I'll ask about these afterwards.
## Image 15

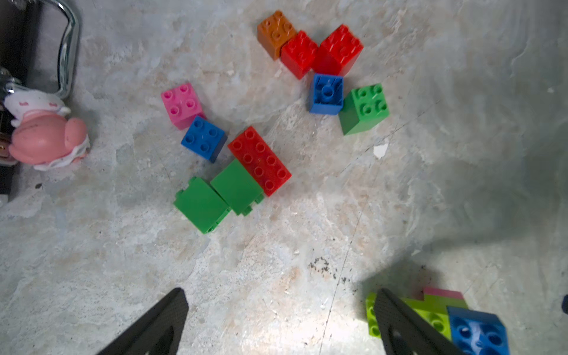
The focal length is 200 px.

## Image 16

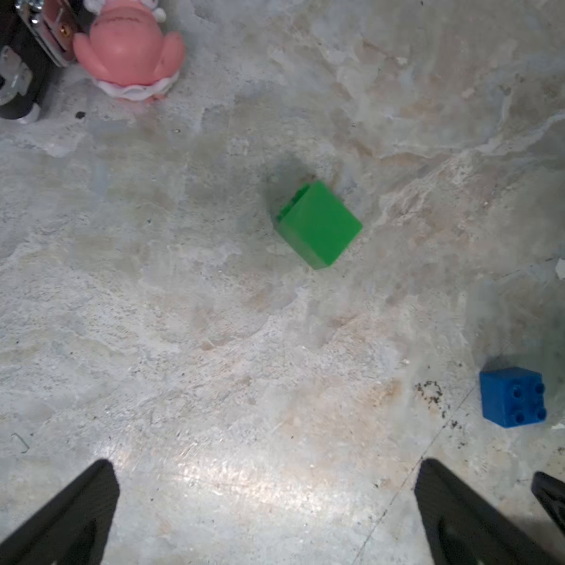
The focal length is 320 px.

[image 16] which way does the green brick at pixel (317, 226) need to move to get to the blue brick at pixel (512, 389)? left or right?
right
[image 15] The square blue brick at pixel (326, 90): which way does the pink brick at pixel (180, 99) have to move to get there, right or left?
right
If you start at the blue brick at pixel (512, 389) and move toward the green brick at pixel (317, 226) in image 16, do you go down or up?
up
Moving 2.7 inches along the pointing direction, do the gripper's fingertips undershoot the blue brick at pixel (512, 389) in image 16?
yes
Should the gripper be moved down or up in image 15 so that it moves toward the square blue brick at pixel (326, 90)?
up
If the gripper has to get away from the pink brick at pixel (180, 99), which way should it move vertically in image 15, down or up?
down
